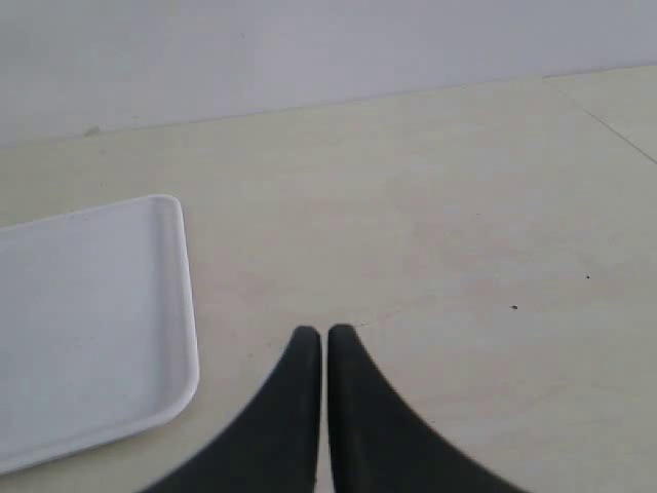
<question>Checking: how far is pixel x=374, y=377 from my camera right now in mm? Just the number.</question>
<answer>91</answer>
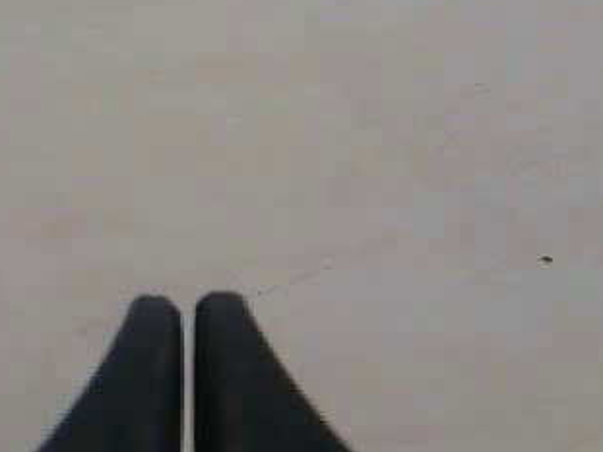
<question>Checking: how far is pixel x=223, y=144 from my camera right now in mm? Just the number.</question>
<answer>408</answer>
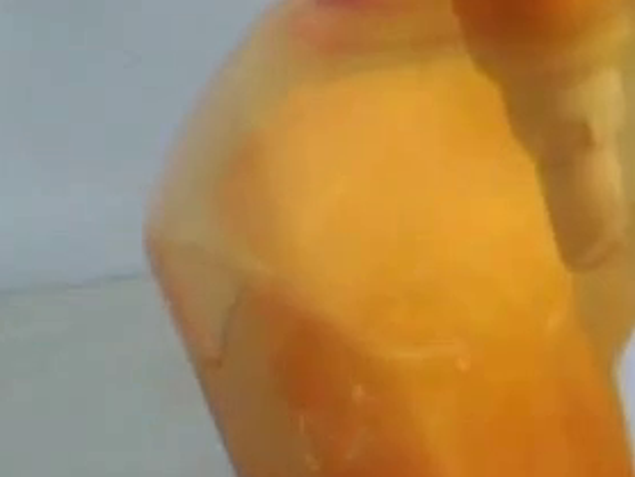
<question>Checking: how far is pixel x=46, y=190 from my camera right now in mm? Just the number.</question>
<answer>564</answer>
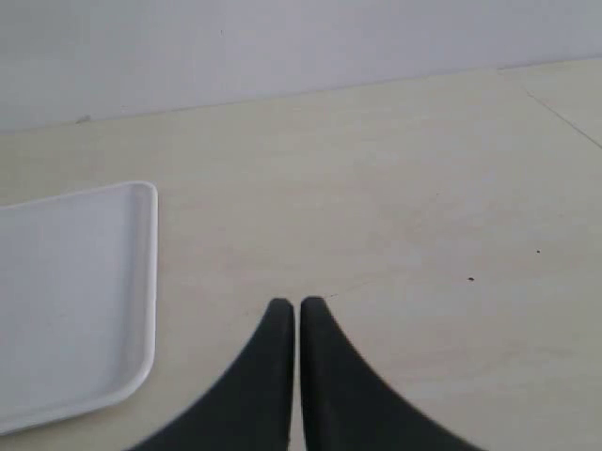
<question>Checking: how far is pixel x=588, y=207 from my camera right now in mm? Just the number.</question>
<answer>394</answer>
